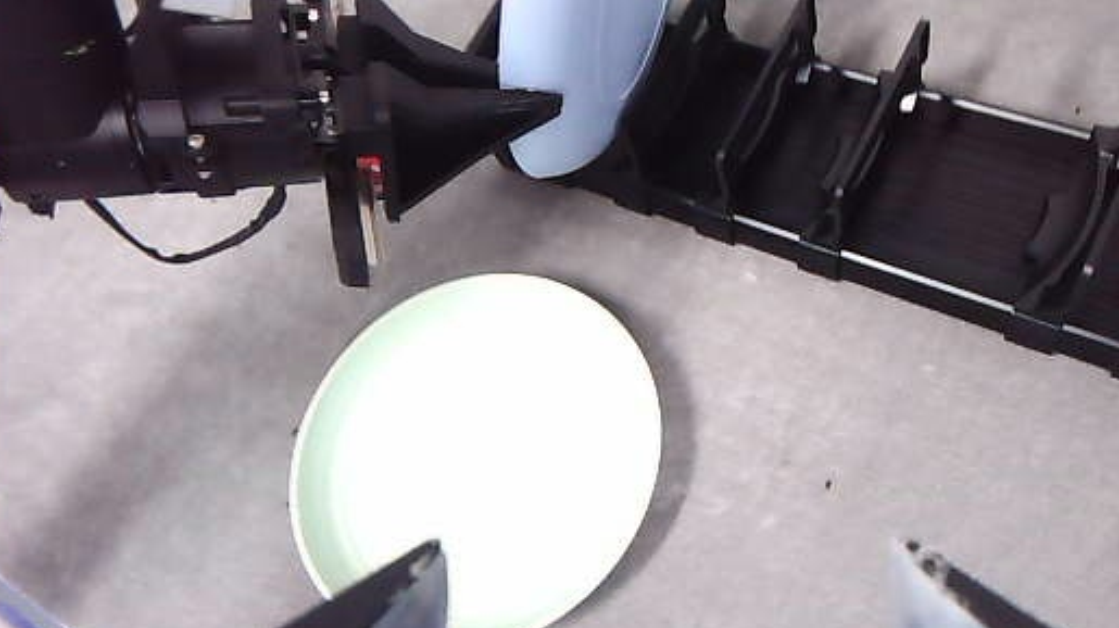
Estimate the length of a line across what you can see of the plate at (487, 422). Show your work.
Physical size ≈ 18.9 cm
Edges: (325, 383), (635, 530)
Apparent size = sqrt((635 - 325)^2 + (530 - 383)^2) = 343 px
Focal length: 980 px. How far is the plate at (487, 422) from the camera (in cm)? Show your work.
Distance = focal length * physical size / apparent size = 980 * 18.9 / 343 = 54.0 cm
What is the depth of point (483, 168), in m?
0.595
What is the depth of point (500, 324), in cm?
53.6
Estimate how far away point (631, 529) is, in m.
0.484
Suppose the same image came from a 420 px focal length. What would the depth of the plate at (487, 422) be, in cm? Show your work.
Distance = focal length * physical size / apparent size = 420 * 18.9 / 343 = 23.1 cm
